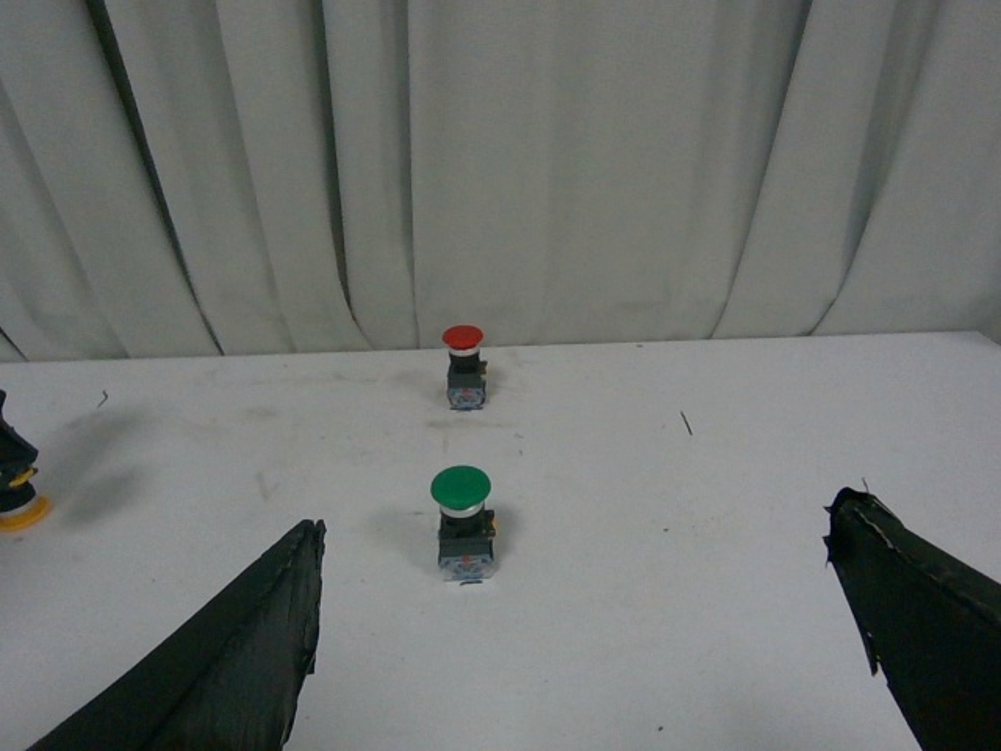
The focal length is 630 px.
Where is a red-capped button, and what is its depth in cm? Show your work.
Location: (460, 337)
Opposite edges: (443, 337), (482, 337)
Size in the image = 482 - 443 = 39 px
Real size ~ 3.6 cm
Distance = focal length * real size / size in the image = 630 * 3.6 / 39 = 58.2 cm
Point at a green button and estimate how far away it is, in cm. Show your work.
Location: (460, 485)
Opposite edges: (435, 500), (486, 474)
Size in the image = sqrt((486 - 435)**2 + (500 - 474)**2) = 57 px
Real size ~ 3.6 cm
Distance = focal length * real size / size in the image = 630 * 3.6 / 57 = 39.8 cm
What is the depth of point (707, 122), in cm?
56.1
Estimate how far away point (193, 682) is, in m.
0.067
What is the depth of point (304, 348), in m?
0.706
